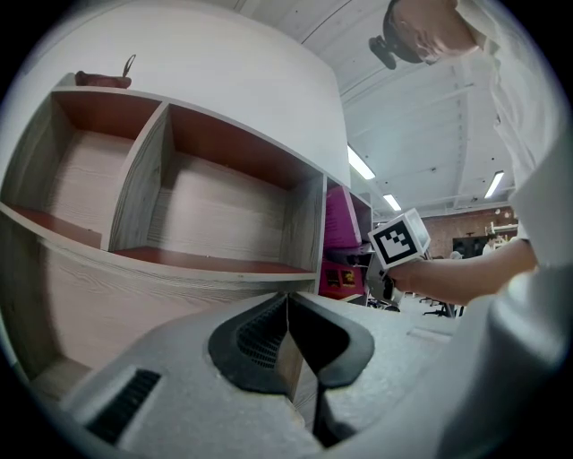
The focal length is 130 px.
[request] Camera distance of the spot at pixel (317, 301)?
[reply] 8.8 cm.
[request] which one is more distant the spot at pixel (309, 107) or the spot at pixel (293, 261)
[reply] The spot at pixel (309, 107).
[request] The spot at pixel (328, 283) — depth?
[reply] 30.6 cm.
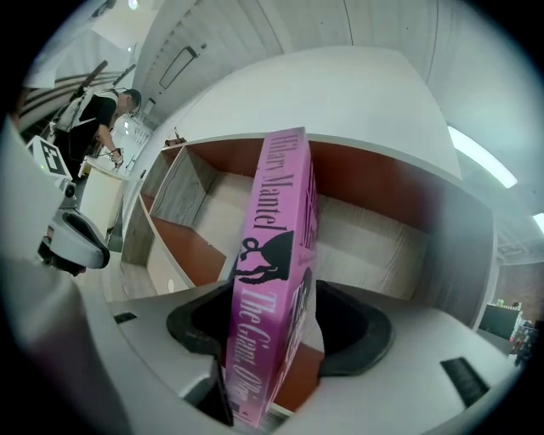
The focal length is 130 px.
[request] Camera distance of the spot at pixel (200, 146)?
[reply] 25.0 cm.
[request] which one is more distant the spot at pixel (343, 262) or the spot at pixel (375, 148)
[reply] The spot at pixel (343, 262).
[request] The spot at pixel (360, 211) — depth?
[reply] 19.9 cm.
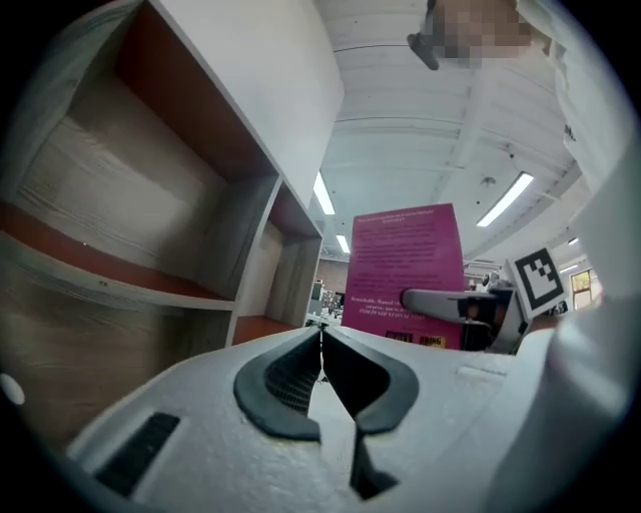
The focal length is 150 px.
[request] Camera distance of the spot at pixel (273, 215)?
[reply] 35.7 cm.
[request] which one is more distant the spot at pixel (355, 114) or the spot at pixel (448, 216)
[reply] The spot at pixel (355, 114).
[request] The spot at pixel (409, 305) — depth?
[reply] 15.9 cm.
